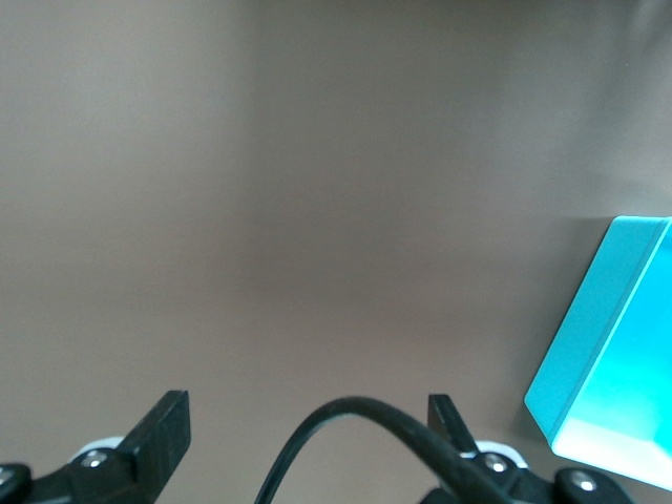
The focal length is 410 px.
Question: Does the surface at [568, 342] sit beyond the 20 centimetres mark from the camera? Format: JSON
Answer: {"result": true}

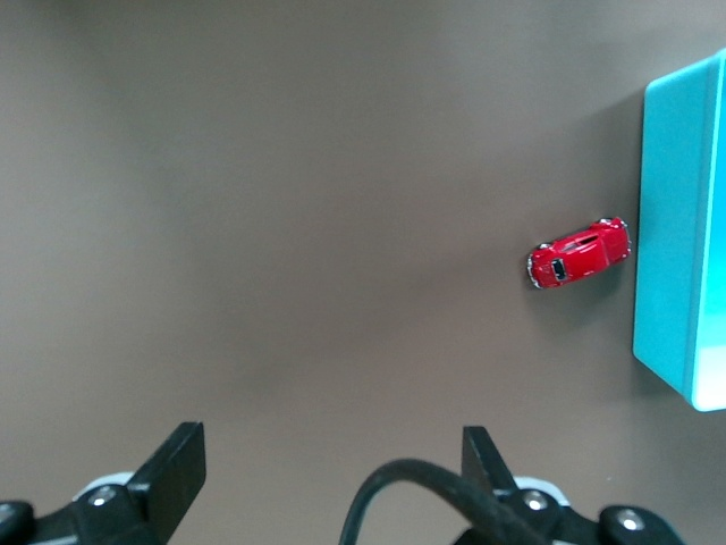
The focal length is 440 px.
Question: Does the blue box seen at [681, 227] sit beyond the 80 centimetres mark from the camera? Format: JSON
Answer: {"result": false}

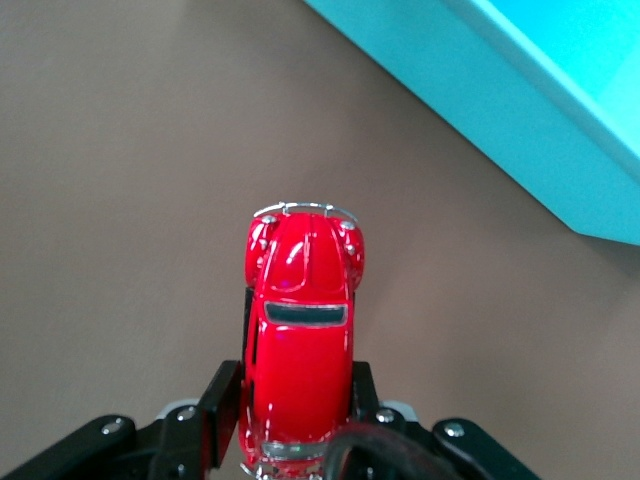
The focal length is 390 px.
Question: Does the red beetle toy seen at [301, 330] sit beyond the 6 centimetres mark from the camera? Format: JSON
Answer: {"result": true}

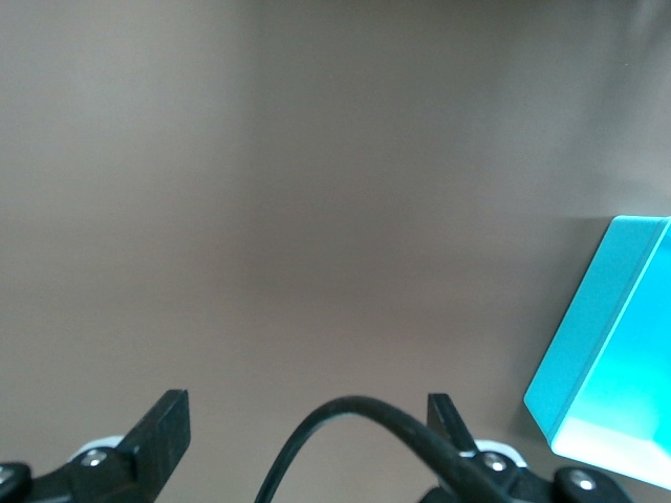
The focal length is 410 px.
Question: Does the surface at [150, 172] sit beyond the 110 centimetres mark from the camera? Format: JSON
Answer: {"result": false}

